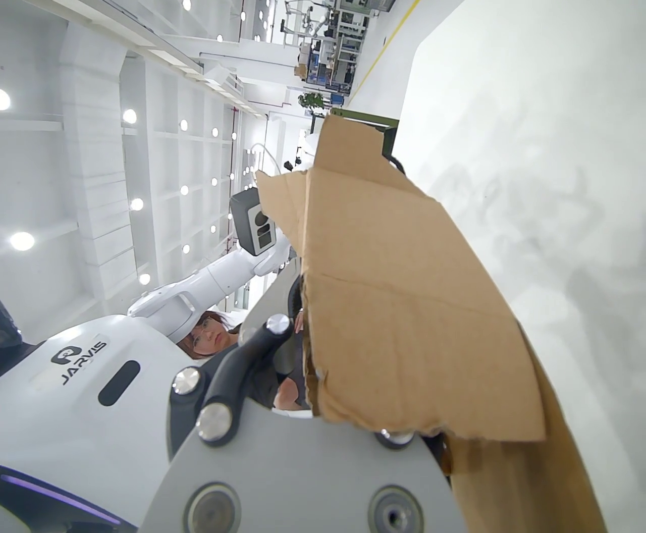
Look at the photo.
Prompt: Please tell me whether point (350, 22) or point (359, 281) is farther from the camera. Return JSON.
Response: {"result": "point (350, 22)"}

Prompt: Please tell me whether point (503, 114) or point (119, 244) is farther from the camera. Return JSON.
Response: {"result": "point (119, 244)"}

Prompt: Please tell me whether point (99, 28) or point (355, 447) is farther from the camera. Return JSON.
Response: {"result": "point (99, 28)"}

